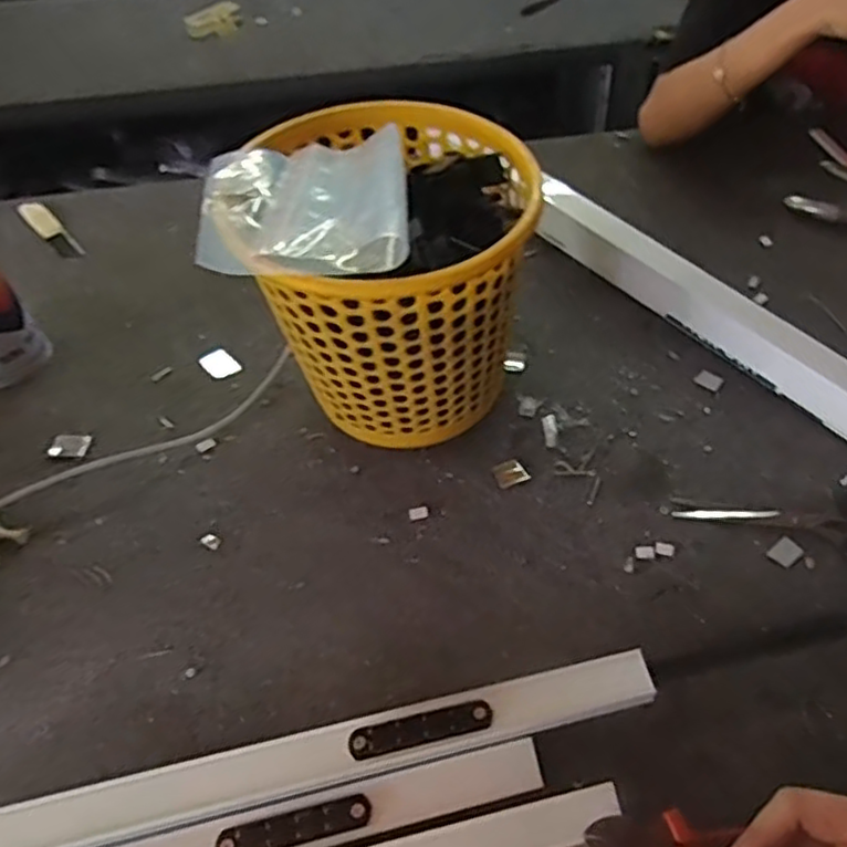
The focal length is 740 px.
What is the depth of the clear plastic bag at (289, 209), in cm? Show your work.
Opposite edges: (201, 200), (408, 201)
Actual span ~ 12.9 cm
Apparent span = sqrt((408 - 201)**2 + (201 - 200)**2) = 207 px
Depth = focal length * actual span / apparent span = 740 * 12.9 / 207 = 46.1 cm
